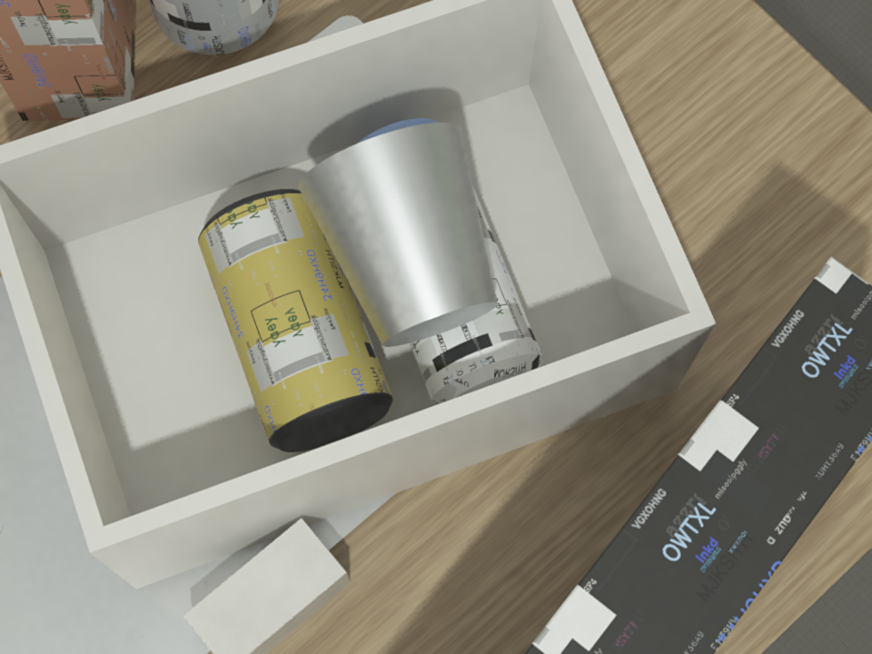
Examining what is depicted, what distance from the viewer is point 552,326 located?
0.863 metres

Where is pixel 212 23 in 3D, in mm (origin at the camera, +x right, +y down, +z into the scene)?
(-121, -164, 869)

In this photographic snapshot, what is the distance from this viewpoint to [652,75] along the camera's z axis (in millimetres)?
910

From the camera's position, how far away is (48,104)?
0.879 meters

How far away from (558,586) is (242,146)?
11.03 inches

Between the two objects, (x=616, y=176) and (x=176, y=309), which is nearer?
(x=616, y=176)

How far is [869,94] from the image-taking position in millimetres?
1914

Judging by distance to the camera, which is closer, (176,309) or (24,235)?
(24,235)

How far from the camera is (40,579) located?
0.825m

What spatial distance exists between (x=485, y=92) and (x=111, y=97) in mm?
204

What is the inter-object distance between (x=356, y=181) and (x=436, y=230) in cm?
4.3

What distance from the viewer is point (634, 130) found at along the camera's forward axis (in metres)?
0.900

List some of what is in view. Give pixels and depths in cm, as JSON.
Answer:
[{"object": "block", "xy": [269, 595], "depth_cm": 78.5}, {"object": "can", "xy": [293, 322], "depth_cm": 79.4}]

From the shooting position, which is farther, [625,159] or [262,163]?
[262,163]

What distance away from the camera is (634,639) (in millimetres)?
616

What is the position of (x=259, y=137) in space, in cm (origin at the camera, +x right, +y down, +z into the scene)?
(-9.2, -9.9, 84.0)

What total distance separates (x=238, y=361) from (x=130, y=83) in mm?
170

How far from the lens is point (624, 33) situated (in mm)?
917
